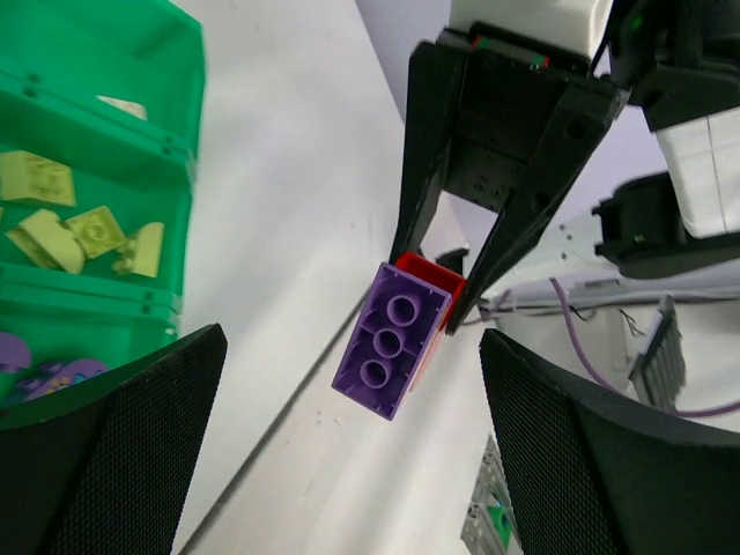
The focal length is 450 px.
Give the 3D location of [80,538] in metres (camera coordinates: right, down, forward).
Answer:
(-0.051, 0.046, 0.079)

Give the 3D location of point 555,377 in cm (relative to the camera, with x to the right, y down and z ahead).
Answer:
(4.2, 2.2, 10.0)

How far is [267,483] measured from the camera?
0.481 metres

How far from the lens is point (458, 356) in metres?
0.926

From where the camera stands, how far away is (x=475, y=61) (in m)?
0.181

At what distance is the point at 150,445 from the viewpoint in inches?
3.99

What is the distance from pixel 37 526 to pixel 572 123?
0.190 m

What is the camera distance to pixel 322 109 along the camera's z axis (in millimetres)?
635

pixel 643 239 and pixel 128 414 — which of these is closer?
pixel 128 414

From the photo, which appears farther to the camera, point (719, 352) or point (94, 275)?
point (719, 352)

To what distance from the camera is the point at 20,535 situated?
0.068 m

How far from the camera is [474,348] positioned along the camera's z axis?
0.999m

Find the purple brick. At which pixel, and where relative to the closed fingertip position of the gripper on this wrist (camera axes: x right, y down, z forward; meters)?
(392, 338), offset (0.016, 0.007, 0.047)

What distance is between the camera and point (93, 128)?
0.300m

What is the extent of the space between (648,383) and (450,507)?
0.410 meters

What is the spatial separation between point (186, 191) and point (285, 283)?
179mm

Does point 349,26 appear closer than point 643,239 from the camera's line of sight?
No

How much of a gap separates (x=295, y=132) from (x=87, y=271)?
32.1cm
